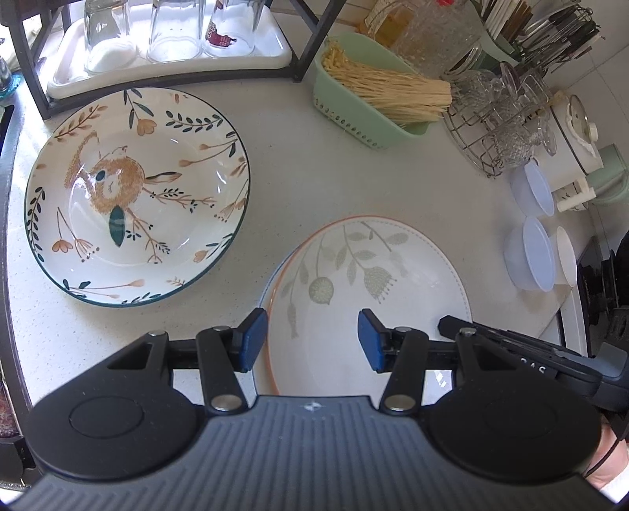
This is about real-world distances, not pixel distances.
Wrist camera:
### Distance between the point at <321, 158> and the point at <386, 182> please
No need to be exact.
Looks like 8 centimeters.

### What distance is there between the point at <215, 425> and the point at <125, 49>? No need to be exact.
Looks like 34 centimeters.

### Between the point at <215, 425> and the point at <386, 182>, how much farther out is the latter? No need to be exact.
Roughly 26 centimeters farther from the camera.

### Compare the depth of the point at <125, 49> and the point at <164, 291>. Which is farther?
Farther: the point at <125, 49>

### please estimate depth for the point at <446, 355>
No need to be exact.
9 centimeters.

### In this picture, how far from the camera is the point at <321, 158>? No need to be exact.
It's about 28 centimeters away.

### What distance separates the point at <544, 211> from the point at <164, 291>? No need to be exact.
I'd say 56 centimeters.

